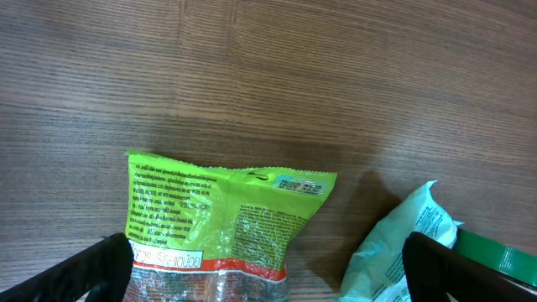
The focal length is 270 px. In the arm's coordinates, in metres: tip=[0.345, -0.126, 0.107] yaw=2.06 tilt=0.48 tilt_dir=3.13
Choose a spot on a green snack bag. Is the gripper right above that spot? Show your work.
Green snack bag: pixel (216, 218)
Going straight down, the gripper lands at: (234, 196)
Gap right in the picture ~ -0.011 m
Gap up in the picture ~ -0.014 m
Picture right, in the arm's axes = (cos(yaw), sin(yaw)) = (cos(2.06), sin(2.06)) = (-0.470, 0.883)
Picture up, in the arm's axes = (-sin(yaw), cos(yaw)) = (-0.883, -0.470)
Move = gap right * picture right + gap up * picture up = -0.011 * (-0.470, 0.883) + (-0.014) * (-0.883, -0.470) = (0.018, -0.003) m
New position = tip + move = (0.345, -0.126) + (0.018, -0.003) = (0.363, -0.129) m
Length of the move = sqrt(0.018**2 + (-0.003)**2) = 0.018 m
Lined up (within 0.02 m)? 0.018 < 0.02, so yes
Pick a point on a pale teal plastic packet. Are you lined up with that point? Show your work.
Pale teal plastic packet: pixel (373, 280)
Going straight down, the gripper lands at: (234, 196)
Gap right in the picture ~ 0.110 m
Gap up in the picture ~ -0.072 m
Picture right, in the arm's axes = (cos(yaw), sin(yaw)) = (cos(2.06), sin(2.06)) = (-0.470, 0.883)
Picture up, in the arm's axes = (-sin(yaw), cos(yaw)) = (-0.883, -0.470)
Move = gap right * picture right + gap up * picture up = 0.110 * (-0.470, 0.883) + (-0.072) * (-0.883, -0.470) = (0.012, 0.131) m
New position = tip + move = (0.345, -0.126) + (0.012, 0.131) = (0.357, 0.005) m
Length of the move = sqrt(0.012**2 + 0.131**2) = 0.132 m
Lined up (within 0.02 m)? 0.132 >= 0.02, so no
